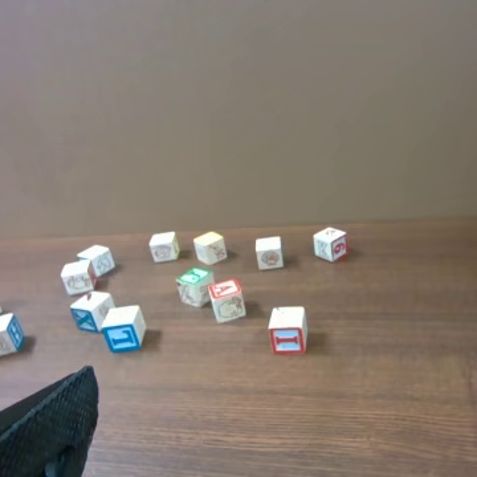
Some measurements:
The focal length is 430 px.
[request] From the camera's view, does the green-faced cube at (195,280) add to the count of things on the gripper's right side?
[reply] No
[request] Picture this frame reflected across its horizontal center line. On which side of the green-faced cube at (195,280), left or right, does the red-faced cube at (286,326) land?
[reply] Right
